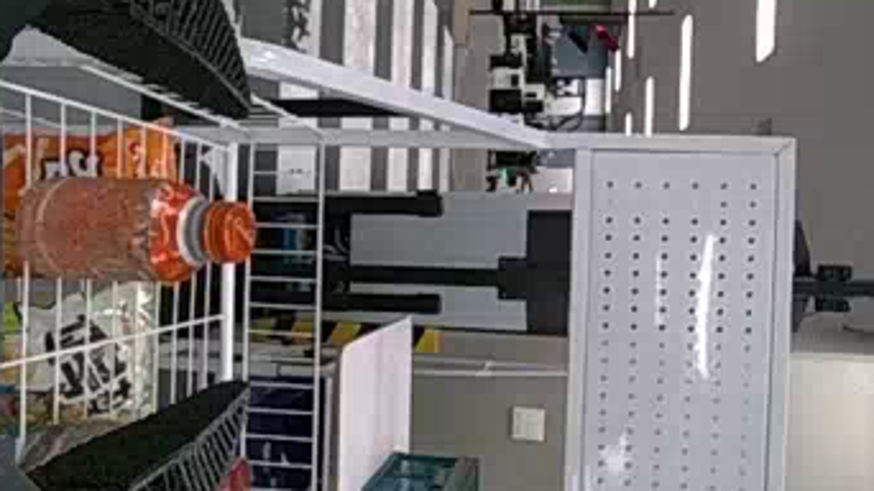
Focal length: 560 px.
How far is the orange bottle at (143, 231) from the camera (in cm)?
31.9
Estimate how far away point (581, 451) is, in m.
0.513
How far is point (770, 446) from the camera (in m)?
0.494
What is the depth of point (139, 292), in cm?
56.7
